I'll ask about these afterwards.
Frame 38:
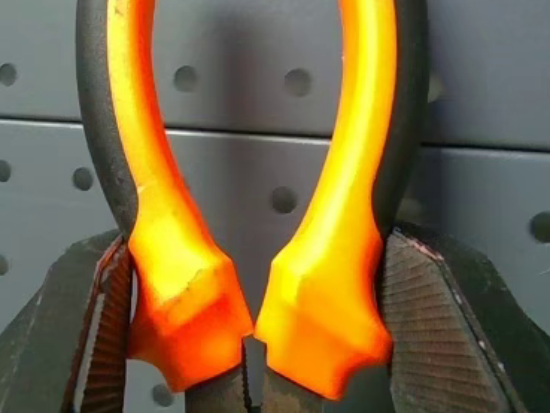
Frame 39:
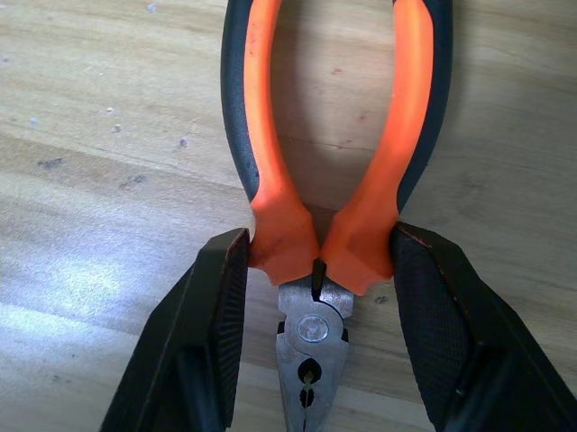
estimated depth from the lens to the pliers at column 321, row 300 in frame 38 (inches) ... 3.3
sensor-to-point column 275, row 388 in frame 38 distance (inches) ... 3.3
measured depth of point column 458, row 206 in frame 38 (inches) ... 4.8
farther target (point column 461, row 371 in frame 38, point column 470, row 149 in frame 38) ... point column 470, row 149 in frame 38
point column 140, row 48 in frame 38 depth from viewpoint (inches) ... 3.4
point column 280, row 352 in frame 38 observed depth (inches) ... 3.3
